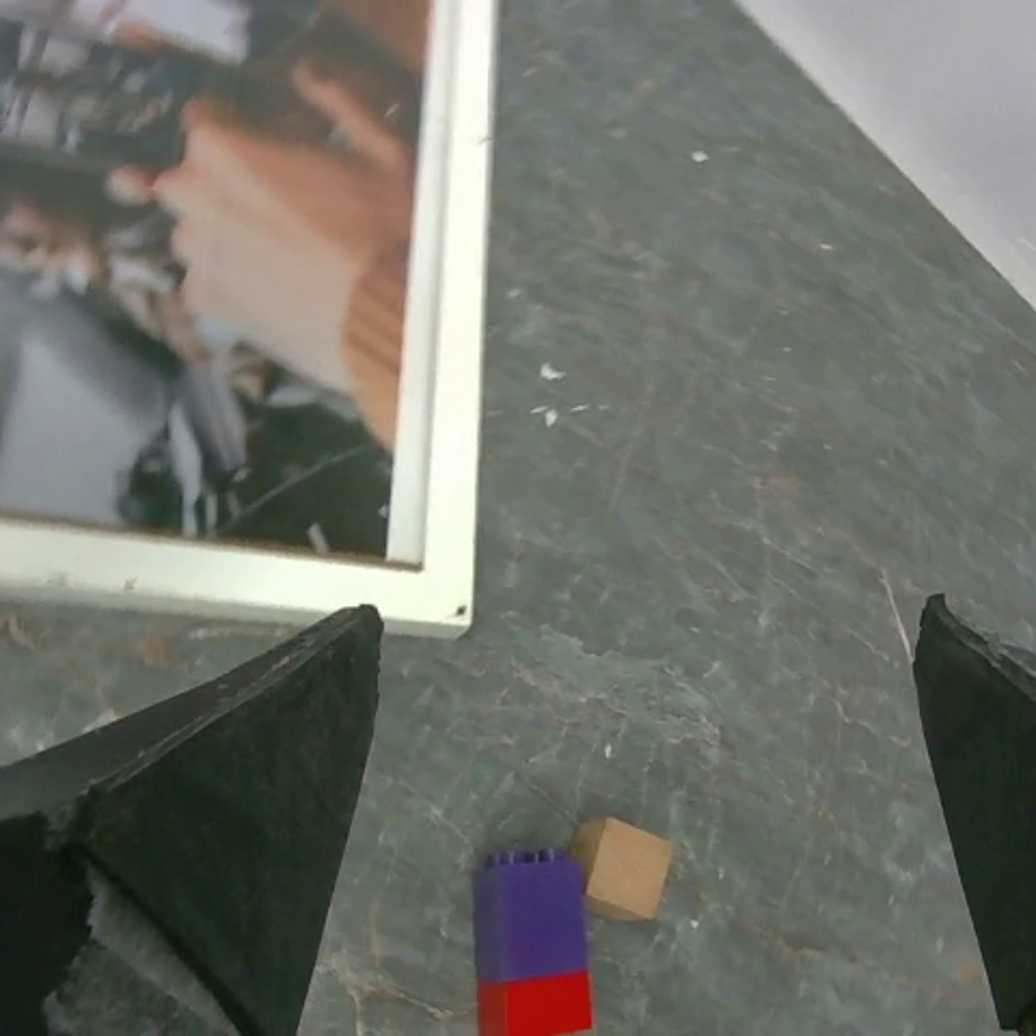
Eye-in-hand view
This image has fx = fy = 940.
### What's the as-the-crow-flies distance from the purple-and-red toy brick @ [529, 939] to the small wooden cube @ [624, 870]?
4.5 centimetres.

### Quick check: width of the small wooden cube?
3.6 centimetres.

### Depth reading at the small wooden cube?
35.2 centimetres.

